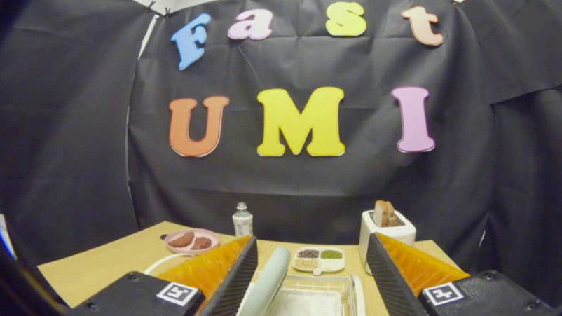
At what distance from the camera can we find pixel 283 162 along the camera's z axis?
0.853 meters

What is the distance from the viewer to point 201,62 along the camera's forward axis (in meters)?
0.904

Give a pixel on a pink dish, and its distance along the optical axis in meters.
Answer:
(192, 239), 0.702 meters

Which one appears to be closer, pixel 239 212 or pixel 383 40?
pixel 239 212

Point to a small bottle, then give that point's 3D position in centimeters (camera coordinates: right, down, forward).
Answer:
(242, 220), at (-11.6, 20.5, 62.4)

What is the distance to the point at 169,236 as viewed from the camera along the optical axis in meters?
0.699

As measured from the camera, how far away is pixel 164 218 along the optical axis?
3.046ft

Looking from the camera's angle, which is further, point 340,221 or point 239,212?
point 340,221

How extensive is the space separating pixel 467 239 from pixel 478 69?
90.9 cm

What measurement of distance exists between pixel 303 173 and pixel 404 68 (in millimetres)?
651

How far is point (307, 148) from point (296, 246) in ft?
1.366

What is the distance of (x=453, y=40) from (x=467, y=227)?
99.7 centimetres

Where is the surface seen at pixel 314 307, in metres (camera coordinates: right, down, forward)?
(0.052, 0.360, 0.367)

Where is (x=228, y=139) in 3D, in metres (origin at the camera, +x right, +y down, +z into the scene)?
(-0.213, -0.081, 0.885)

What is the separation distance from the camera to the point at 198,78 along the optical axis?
90.5 cm

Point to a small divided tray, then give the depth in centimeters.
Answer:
(319,259), 60.6 centimeters

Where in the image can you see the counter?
[92,273]

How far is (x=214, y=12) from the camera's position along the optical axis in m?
0.895

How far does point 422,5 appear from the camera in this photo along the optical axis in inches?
27.81

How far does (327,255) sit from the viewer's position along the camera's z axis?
632 millimetres

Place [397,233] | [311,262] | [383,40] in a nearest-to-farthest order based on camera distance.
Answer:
[397,233], [311,262], [383,40]

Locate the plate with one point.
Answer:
(264, 286)
